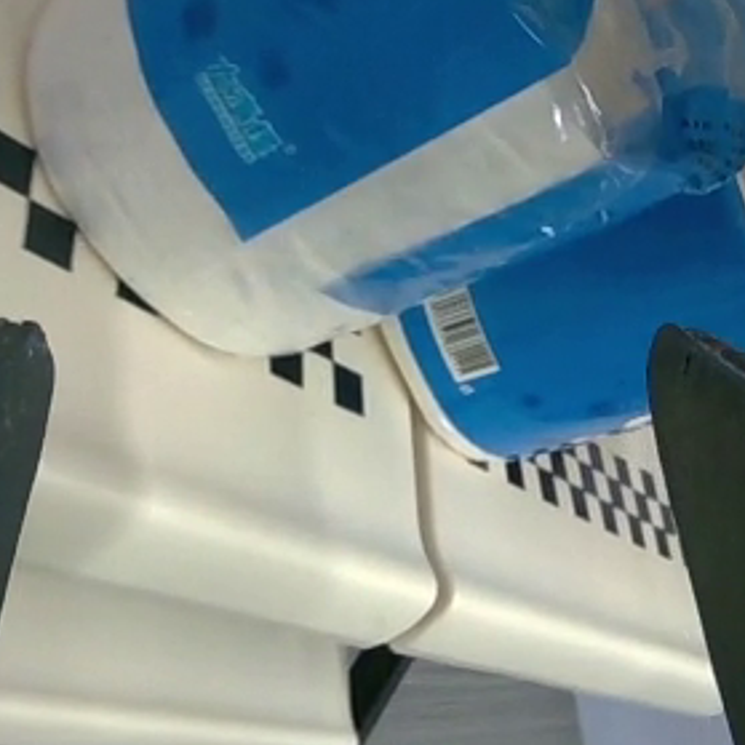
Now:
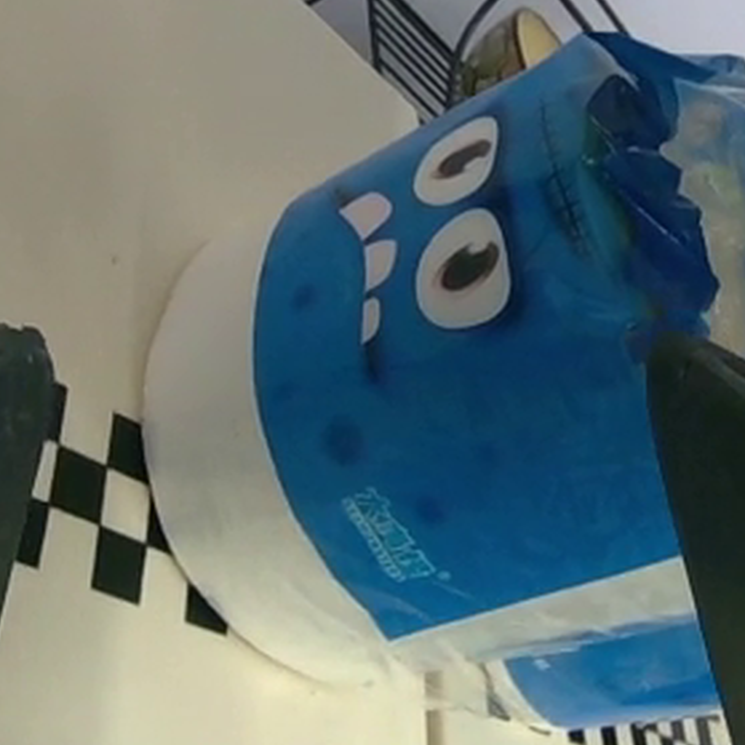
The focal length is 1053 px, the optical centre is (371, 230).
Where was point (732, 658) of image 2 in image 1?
on the gripper
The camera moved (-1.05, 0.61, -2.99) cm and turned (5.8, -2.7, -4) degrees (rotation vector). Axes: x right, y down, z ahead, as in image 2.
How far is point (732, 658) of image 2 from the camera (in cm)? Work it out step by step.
Same point in image 1: it moves with the camera, so can't triangulate
Estimated depth ≈ 12.0 cm
